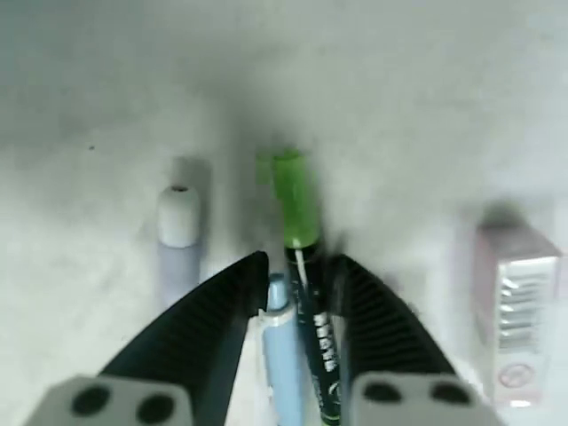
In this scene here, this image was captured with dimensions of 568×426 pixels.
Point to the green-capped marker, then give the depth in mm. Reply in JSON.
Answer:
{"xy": [296, 208], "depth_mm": 109}

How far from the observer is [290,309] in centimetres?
12.1

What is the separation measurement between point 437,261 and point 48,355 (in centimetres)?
13.8

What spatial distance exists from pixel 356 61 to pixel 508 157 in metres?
0.046

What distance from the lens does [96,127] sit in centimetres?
10.5

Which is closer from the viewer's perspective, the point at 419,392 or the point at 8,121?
the point at 419,392

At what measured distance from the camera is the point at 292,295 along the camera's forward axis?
12.2 cm

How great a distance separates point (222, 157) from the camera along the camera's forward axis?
4.20 inches

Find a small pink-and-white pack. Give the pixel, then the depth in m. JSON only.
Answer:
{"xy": [515, 302], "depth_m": 0.112}

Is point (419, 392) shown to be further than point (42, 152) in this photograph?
No

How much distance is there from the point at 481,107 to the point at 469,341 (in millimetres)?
77

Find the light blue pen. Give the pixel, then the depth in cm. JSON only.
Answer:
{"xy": [282, 364], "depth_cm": 12.8}

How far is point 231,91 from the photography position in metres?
0.099

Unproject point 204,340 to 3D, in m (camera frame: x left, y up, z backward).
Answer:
(0.020, -0.029, -0.092)

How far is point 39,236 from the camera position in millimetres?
122

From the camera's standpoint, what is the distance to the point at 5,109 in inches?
4.11

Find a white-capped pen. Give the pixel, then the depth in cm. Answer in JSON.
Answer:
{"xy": [179, 223], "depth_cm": 11.2}

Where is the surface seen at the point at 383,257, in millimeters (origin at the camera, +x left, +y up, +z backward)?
(-27, -13, -118)

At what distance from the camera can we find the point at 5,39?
0.096m
